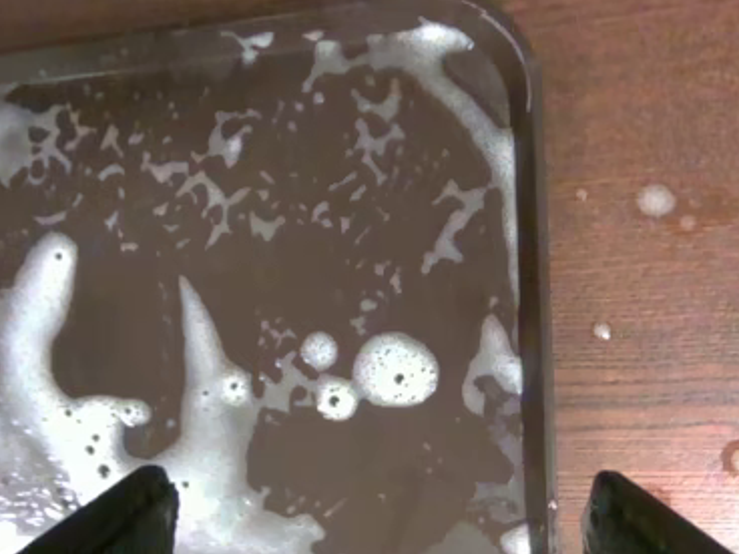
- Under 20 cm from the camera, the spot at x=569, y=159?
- nope
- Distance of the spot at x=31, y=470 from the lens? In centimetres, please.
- 33.8 cm
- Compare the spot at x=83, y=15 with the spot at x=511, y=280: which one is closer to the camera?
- the spot at x=511, y=280
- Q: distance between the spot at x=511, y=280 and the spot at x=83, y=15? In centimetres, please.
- 24.6 cm
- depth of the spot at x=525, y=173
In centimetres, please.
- 26.9 cm
